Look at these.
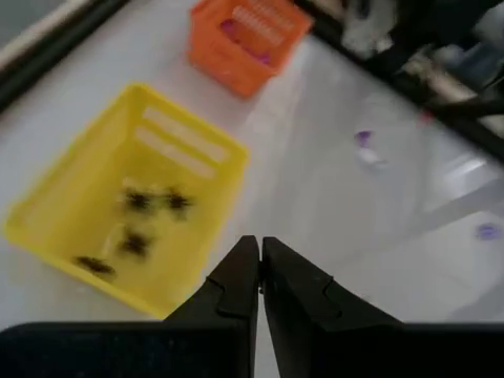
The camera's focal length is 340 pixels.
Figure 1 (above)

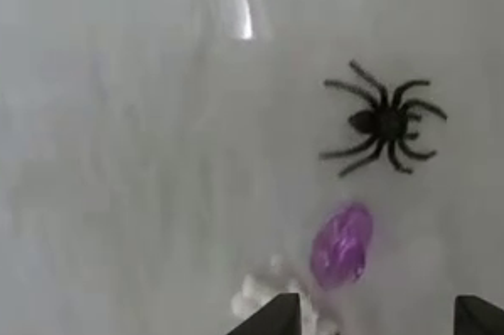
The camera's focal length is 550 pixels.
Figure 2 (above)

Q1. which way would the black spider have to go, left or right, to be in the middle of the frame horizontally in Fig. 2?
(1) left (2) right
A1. 1

